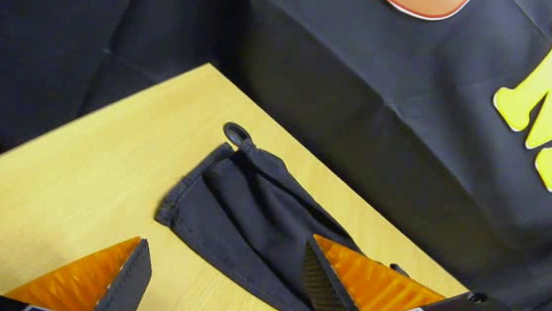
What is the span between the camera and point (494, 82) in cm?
48.4

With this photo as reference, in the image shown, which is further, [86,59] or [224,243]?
[86,59]

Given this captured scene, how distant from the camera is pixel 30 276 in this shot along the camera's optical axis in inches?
6.05

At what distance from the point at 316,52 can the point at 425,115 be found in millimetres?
243

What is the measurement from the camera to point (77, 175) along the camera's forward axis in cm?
23.9

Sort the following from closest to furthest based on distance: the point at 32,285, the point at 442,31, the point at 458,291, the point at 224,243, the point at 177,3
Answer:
the point at 32,285, the point at 224,243, the point at 442,31, the point at 177,3, the point at 458,291

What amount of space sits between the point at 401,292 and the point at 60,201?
0.24 meters

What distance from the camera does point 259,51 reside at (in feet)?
1.82

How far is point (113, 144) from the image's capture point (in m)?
0.29

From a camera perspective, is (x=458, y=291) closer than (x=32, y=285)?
No

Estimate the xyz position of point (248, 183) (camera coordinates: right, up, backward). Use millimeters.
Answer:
(-32, -38, -377)

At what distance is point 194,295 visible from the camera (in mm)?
241

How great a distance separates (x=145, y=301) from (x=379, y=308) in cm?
19.0

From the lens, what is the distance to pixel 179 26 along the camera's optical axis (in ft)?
1.90

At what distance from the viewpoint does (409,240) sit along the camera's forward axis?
0.67m

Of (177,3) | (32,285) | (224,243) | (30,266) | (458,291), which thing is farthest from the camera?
(458,291)

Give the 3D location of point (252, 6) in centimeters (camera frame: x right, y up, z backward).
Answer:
(-3.6, 30.2, -51.1)

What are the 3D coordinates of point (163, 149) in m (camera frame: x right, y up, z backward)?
(-0.127, 0.006, -0.343)

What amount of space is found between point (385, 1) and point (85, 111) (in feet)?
2.32

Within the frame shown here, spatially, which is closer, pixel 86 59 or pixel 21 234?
pixel 21 234

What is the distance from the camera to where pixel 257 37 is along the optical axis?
54.1cm

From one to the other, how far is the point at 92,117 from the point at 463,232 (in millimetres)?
766
